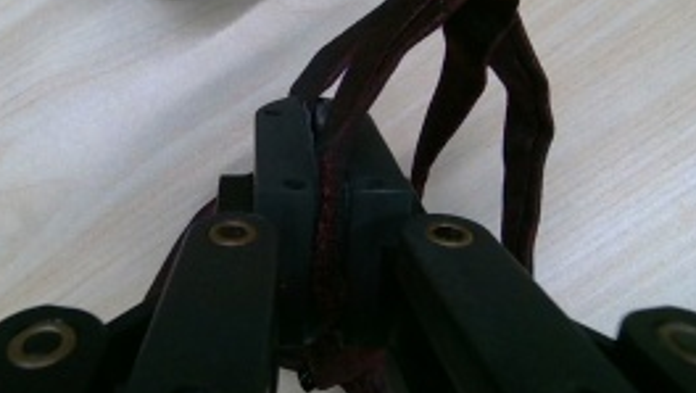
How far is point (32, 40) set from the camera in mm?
165

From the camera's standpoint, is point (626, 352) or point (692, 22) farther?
point (692, 22)

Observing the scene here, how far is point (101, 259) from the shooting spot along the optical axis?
164 millimetres

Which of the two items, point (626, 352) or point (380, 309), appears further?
point (380, 309)

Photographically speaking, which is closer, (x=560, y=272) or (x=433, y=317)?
(x=433, y=317)

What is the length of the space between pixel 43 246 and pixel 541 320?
0.148 metres

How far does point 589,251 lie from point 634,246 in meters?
0.012

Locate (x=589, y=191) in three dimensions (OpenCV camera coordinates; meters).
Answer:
(0.067, -0.002, 0.173)

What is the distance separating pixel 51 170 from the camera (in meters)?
0.164

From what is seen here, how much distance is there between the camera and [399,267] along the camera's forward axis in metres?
0.080

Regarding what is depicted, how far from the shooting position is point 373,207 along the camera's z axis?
88 millimetres

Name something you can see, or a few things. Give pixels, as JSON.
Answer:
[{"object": "strap", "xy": [491, 61]}]

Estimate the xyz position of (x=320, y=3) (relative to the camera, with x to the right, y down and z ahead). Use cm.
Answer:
(-0.9, -5.9, 17.1)

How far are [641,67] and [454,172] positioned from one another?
0.062 m

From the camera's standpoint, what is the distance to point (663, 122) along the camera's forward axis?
17.5cm

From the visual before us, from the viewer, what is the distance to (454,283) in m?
0.071

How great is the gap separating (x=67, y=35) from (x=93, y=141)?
1.38 inches

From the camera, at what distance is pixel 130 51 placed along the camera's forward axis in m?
0.167
